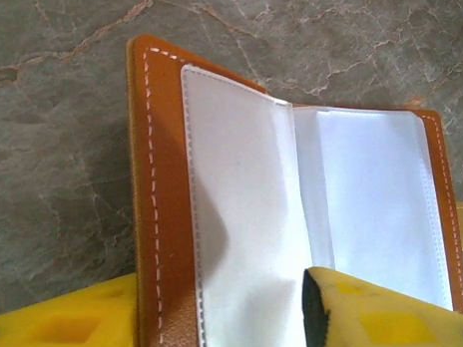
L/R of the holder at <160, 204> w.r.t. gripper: Left
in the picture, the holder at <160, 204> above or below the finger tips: Above
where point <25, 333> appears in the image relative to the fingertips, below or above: Below
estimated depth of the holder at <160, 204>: 8 cm
